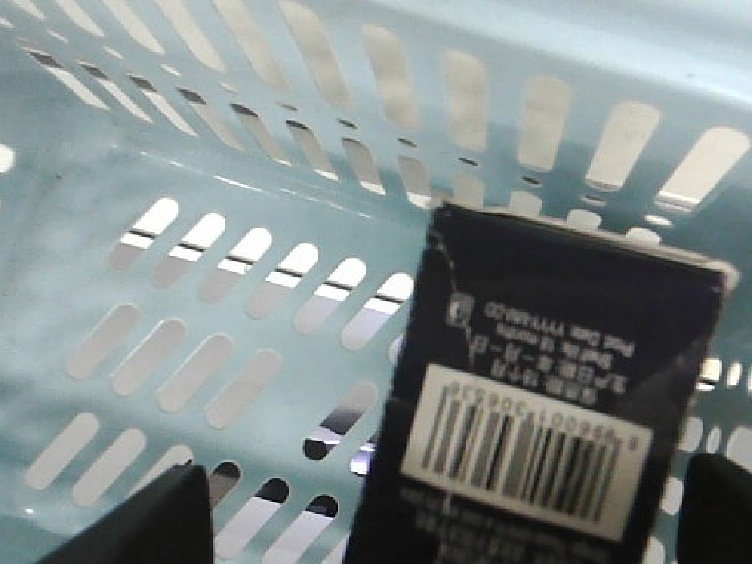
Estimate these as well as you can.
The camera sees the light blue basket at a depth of 12.6 cm.
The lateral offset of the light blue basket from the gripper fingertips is 5.1 cm right.
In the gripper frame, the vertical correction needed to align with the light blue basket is 5.8 cm up.
